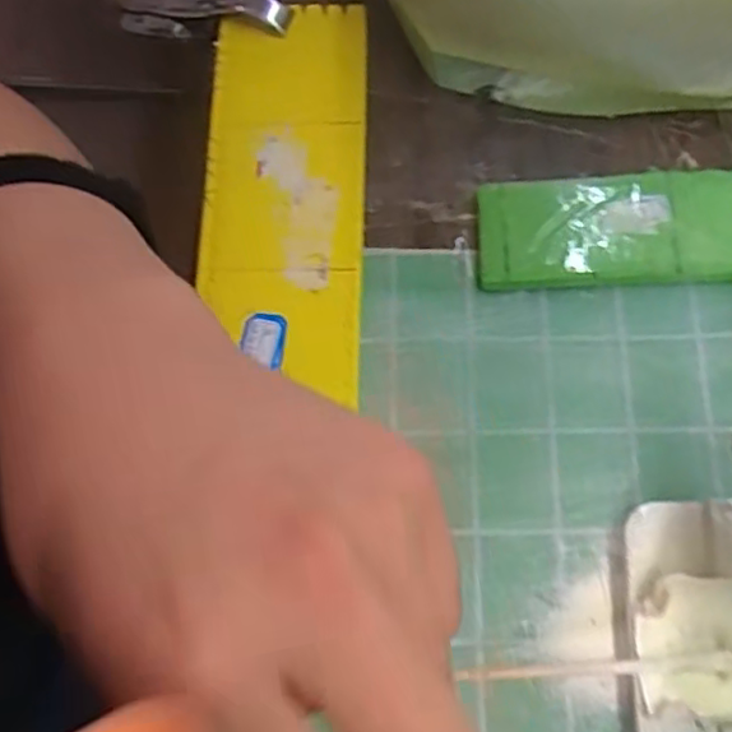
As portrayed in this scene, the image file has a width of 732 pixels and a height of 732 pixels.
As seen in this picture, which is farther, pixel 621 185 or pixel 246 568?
pixel 621 185

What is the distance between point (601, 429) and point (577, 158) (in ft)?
0.489

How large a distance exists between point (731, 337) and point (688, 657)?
0.521 ft

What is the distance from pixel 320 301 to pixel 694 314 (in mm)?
188

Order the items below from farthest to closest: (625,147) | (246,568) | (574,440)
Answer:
(625,147)
(574,440)
(246,568)

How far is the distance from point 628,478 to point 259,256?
8.29 inches

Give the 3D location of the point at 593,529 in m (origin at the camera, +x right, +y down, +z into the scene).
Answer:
(0.109, 0.076, 0.349)

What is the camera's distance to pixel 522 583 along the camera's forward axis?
1.137 feet

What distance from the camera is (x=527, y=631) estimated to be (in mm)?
340

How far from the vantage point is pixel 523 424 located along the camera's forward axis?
1.201ft

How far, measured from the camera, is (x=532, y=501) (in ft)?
1.167

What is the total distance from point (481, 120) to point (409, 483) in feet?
0.999

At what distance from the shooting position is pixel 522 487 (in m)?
0.358

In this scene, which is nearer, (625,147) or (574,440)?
(574,440)

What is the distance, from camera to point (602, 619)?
337mm

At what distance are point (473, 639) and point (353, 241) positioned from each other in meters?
0.199

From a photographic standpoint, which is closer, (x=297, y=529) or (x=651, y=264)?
(x=297, y=529)

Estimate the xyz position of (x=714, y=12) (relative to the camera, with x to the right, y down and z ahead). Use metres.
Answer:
(0.166, -0.166, 0.344)

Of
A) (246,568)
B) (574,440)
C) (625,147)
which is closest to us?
(246,568)

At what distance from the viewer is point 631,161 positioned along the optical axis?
0.406 m

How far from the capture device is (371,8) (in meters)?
0.436

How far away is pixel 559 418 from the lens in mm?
365

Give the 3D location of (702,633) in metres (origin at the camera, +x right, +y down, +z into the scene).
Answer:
(0.143, 0.112, 0.310)
